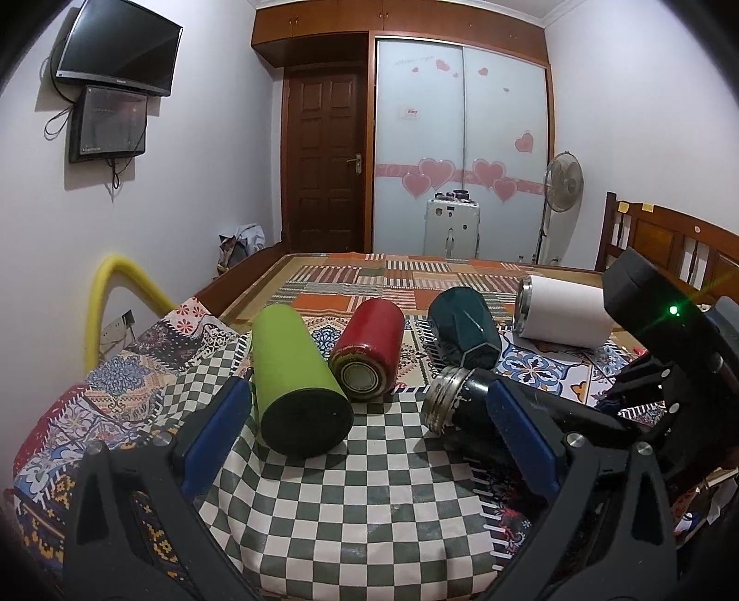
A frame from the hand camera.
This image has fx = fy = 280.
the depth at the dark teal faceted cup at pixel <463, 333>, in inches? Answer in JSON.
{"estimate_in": 10.2}
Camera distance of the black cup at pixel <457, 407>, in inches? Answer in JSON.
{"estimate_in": 6.4}
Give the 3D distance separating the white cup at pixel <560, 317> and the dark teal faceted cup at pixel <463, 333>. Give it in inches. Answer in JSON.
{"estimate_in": 5.7}
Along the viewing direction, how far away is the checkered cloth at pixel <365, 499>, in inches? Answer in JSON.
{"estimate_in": 5.8}
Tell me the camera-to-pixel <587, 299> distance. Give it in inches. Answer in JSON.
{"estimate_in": 10.8}
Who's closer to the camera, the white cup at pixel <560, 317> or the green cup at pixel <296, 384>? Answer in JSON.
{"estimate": "green cup"}
